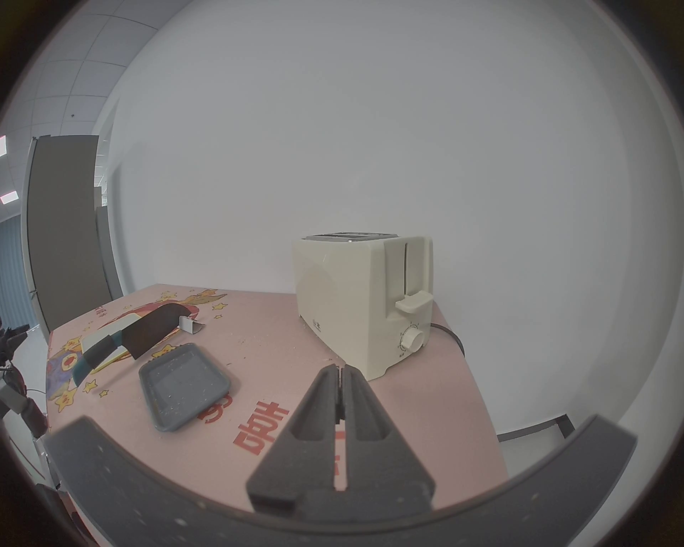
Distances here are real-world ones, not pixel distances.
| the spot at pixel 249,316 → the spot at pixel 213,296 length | 23.5 cm |
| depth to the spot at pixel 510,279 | 36.7 cm |
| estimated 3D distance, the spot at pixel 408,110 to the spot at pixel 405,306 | 43.6 cm |
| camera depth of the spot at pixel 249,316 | 37.9 cm |
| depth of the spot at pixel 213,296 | 50.5 cm |
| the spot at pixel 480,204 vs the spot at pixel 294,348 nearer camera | The spot at pixel 294,348 |
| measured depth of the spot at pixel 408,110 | 32.0 cm |
